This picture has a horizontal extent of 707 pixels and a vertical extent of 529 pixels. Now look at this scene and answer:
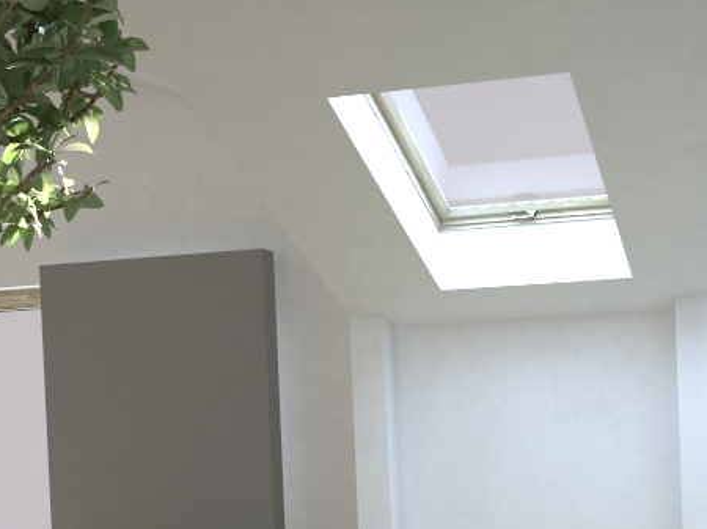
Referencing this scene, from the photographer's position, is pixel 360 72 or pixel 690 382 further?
pixel 690 382

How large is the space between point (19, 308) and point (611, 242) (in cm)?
467

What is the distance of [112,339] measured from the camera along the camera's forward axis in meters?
9.33

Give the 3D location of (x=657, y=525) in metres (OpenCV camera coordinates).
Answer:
(1.68, 1.43, 7.53)

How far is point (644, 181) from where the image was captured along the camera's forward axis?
255 inches

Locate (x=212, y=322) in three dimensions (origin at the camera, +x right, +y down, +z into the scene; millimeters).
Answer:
(-905, 381, 9111)

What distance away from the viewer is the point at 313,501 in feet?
29.8

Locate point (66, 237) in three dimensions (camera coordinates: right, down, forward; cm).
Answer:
(-197, -17, 987)

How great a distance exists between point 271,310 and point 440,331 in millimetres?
1471

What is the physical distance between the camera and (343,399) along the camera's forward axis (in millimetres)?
9098

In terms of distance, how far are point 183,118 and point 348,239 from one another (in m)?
2.78

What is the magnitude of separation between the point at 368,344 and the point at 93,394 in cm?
228

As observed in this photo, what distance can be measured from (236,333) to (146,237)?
1.09m

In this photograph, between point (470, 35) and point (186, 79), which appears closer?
point (470, 35)

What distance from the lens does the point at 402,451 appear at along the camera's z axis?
806 cm

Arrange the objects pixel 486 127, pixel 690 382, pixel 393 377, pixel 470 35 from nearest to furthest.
1. pixel 470 35
2. pixel 486 127
3. pixel 690 382
4. pixel 393 377

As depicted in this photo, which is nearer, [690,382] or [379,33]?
[379,33]

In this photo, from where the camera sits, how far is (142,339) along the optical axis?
9259 mm

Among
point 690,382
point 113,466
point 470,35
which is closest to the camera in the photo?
point 470,35

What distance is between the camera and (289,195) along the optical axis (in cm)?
690

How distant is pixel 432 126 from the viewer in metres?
6.96

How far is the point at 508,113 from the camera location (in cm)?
680

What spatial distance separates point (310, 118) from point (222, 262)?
298 centimetres
